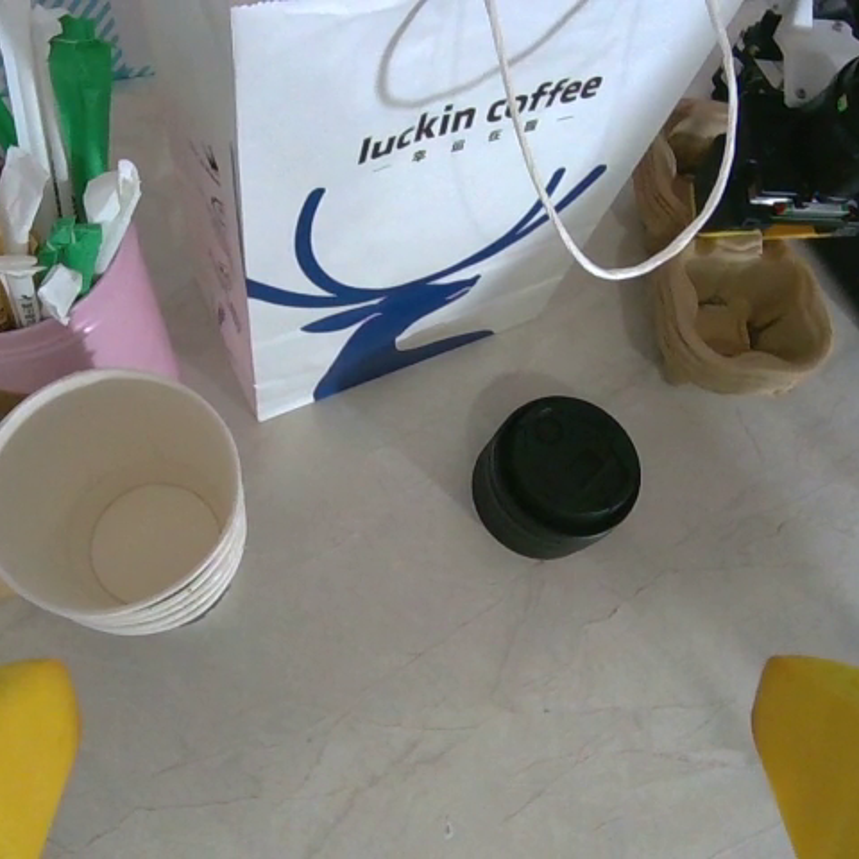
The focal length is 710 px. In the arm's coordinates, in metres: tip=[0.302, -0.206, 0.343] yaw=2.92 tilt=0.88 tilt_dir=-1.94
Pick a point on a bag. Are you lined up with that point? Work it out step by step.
Bag: pixel (373, 233)
Spot straight below the gripper: (306, 729)
Error right in the image ~ 0.011 m
Error up in the image ~ 0.195 m
Image right, in the arm's axes = (cos(yaw), sin(yaw)) = (cos(2.92), sin(2.92)) = (-0.976, 0.220)
Image up, in the arm's axes = (-sin(yaw), cos(yaw)) = (-0.220, -0.976)
Move = error right * image right + error up * image up = 0.011 * (-0.976, 0.220) + 0.195 * (-0.220, -0.976) = (-0.054, -0.188) m
New position = tip + move = (0.302, -0.206) + (-0.054, -0.188) = (0.248, -0.394) m
Distance to move = sqrt((-0.054)**2 + (-0.188)**2) = 0.196 m
Lined up (within 0.02 m)? 0.196 >= 0.02, so no
